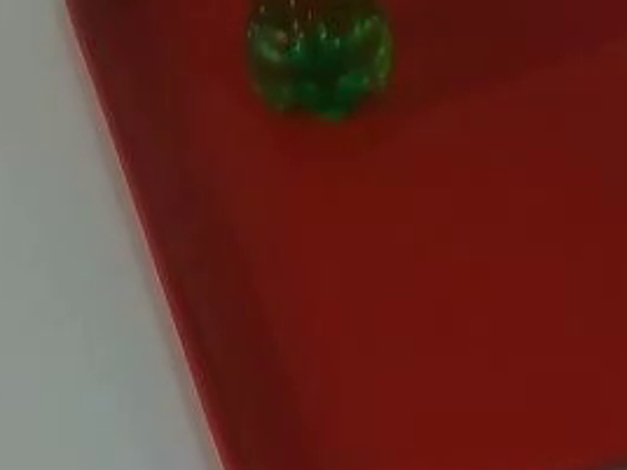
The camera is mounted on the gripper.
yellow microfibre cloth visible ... no
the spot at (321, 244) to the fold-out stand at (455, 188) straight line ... can't see any fold-out stand
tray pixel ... (607, 340)
